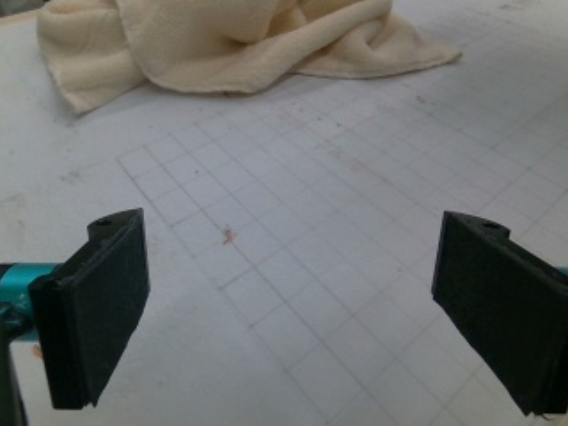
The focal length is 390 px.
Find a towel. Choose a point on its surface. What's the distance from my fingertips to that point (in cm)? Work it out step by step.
Where the fingertips would meet: at (286, 238), depth: about 11.4 cm
Towel: at (203, 47), depth: about 29.5 cm
Forward = object depth - fingertip depth = 29.5 - 11.4 = 18.1 cm
Right of the fingertips: about -4.9 cm
Down from the fingertips: about -13.5 cm
Distance = sqrt(forward^2 + right^2 + down^2) = sqrt(18.1^2 + (-4.9)^2 + (-13.5)^2) = 23.1 cm
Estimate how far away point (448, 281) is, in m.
0.096
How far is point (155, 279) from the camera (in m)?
0.186
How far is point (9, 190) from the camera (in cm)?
22.6
